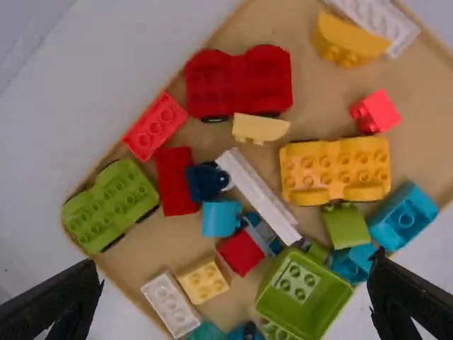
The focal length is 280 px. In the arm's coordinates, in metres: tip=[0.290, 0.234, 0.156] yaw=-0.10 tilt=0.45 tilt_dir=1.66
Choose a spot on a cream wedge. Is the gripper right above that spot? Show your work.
Cream wedge: at (259, 129)
Where the gripper would land: (250, 205)
Offset right in the picture ≈ 0.010 m
Offset up in the picture ≈ 0.069 m
Picture right, in the arm's axes = (cos(yaw), sin(yaw)) = (cos(-0.10), sin(-0.10)) = (0.995, -0.100)
Picture up, in the arm's axes = (-sin(yaw), cos(yaw)) = (0.100, 0.995)
Move = offset right × picture right + offset up × picture up = 0.010 × (0.995, -0.100) + 0.069 × (0.100, 0.995) = (0.017, 0.068) m
Goal = tip + move = (0.290, 0.234) + (0.017, 0.068) = (0.307, 0.302) m
Distance to move = √(0.017² + 0.068²) = 0.070 m
Lined up (within 0.02 m)? 0.070 ≥ 0.02, so no
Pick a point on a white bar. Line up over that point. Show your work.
White bar: at (257, 196)
Where the gripper would land: (250, 205)
Offset right in the picture ≈ 0.008 m
Offset up in the picture ≈ 0.012 m
Picture right, in the arm's axes = (cos(yaw), sin(yaw)) = (cos(-0.10), sin(-0.10)) = (0.995, -0.100)
Picture up, in the arm's axes = (-sin(yaw), cos(yaw)) = (0.100, 0.995)
Move = offset right × picture right + offset up × picture up = 0.008 × (0.995, -0.100) + 0.012 × (0.100, 0.995) = (0.009, 0.011) m
Goal = tip + move = (0.290, 0.234) + (0.009, 0.011) = (0.299, 0.245) m
Distance to move = √(0.009² + 0.011²) = 0.014 m
Lined up before moving (within 0.02 m)? 0.014 < 0.02, so yes
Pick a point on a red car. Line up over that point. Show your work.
Red car: at (239, 81)
Where the gripper would land: (250, 205)
Offset right in the picture ≈ -0.007 m
Offset up in the picture ≈ 0.112 m
Picture right, in the arm's axes = (cos(yaw), sin(yaw)) = (cos(-0.10), sin(-0.10)) = (0.995, -0.100)
Picture up, in the arm's axes = (-sin(yaw), cos(yaw)) = (0.100, 0.995)
Move = offset right × picture right + offset up × picture up = -0.007 × (0.995, -0.100) + 0.112 × (0.100, 0.995) = (0.004, 0.112) m
Goal = tip + move = (0.290, 0.234) + (0.004, 0.112) = (0.294, 0.346) m
Distance to move = √(0.004² + 0.112²) = 0.112 m
Lined up before moving (within 0.02 m)? 0.112 ≥ 0.02, so no
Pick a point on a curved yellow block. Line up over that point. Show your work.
Curved yellow block: at (347, 39)
Where the gripper would land: (250, 205)
Offset right in the picture ≈ 0.084 m
Offset up in the picture ≈ 0.143 m
Picture right, in the arm's axes = (cos(yaw), sin(yaw)) = (cos(-0.10), sin(-0.10)) = (0.995, -0.100)
Picture up, in the arm's axes = (-sin(yaw), cos(yaw)) = (0.100, 0.995)
Move = offset right × picture right + offset up × picture up = 0.084 × (0.995, -0.100) + 0.143 × (0.100, 0.995) = (0.098, 0.134) m
Goal = tip + move = (0.290, 0.234) + (0.098, 0.134) = (0.388, 0.368) m
Distance to move = √(0.098² + 0.134²) = 0.166 m
Lined up before moving (within 0.02 m)? 0.166 ≥ 0.02, so no
